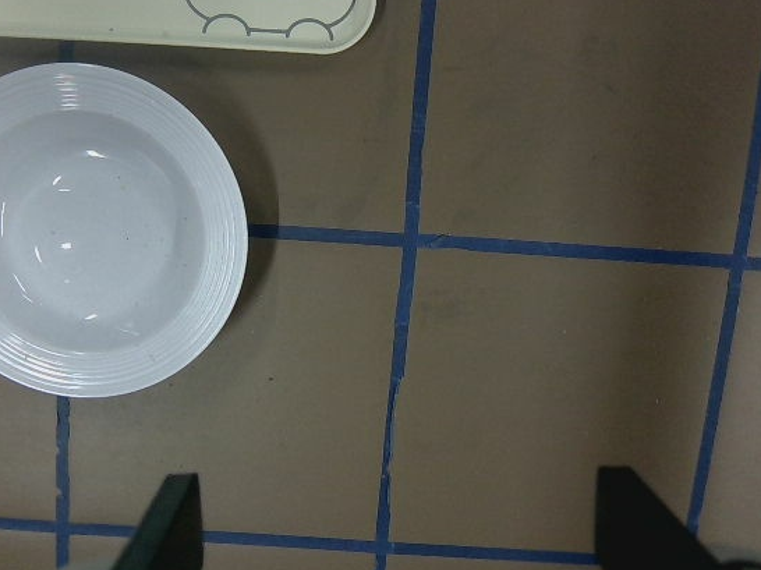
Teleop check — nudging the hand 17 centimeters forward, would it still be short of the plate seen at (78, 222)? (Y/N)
Y.

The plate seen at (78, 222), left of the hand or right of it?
That's left.

